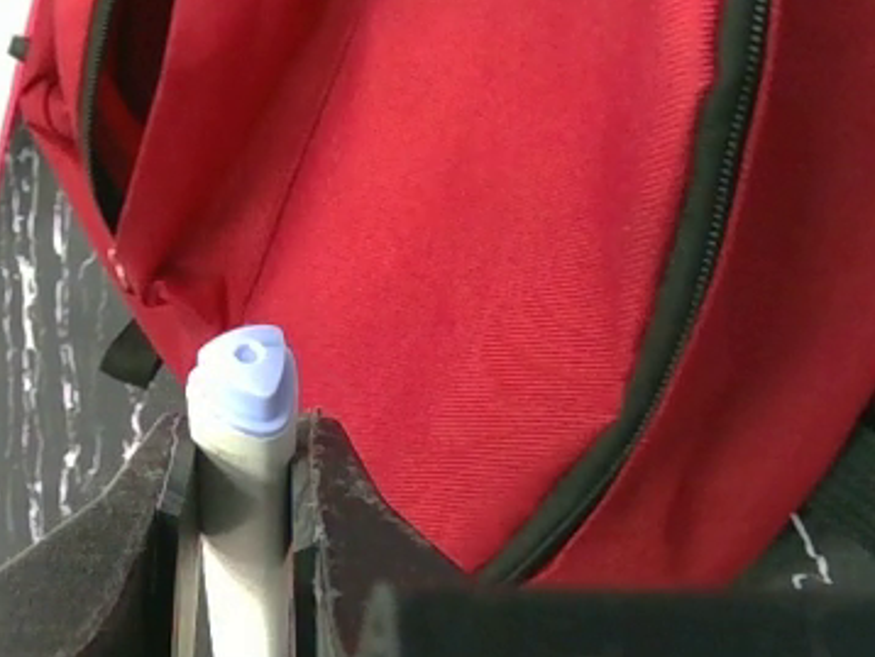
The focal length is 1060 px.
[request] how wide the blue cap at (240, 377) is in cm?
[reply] 1.3cm
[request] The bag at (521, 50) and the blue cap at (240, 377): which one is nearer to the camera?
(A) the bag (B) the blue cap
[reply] (B) the blue cap
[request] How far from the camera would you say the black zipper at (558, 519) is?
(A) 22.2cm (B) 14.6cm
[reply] (A) 22.2cm
